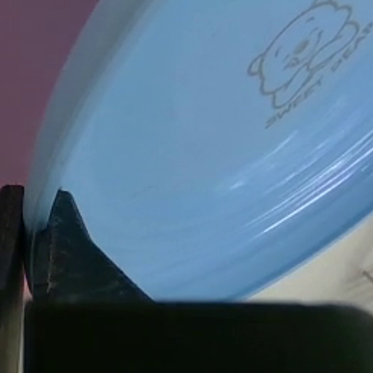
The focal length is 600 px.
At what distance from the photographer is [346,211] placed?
0.247 m

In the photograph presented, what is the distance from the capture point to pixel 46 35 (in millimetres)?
178

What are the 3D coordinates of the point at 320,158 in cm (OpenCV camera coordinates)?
(4.8, -1.1, 23.3)

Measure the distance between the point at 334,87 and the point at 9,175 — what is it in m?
0.113

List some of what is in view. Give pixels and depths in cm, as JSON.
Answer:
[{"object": "blue plate", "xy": [313, 53], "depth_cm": 18.7}]

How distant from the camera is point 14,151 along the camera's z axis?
19.4cm

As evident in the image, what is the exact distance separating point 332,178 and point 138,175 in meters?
0.097

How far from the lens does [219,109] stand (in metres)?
0.176

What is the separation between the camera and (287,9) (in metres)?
0.163

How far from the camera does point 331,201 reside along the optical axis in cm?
24.4

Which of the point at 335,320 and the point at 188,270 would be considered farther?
the point at 188,270

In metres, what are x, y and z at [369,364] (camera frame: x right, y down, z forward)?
(0.009, 0.009, 0.034)

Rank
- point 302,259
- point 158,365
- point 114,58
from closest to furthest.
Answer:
point 158,365 → point 114,58 → point 302,259

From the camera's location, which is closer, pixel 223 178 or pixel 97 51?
pixel 97 51

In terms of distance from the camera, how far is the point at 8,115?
185 mm

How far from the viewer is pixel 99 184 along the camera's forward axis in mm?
159

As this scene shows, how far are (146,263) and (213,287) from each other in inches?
1.44

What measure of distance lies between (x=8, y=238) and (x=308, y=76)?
12.3 centimetres
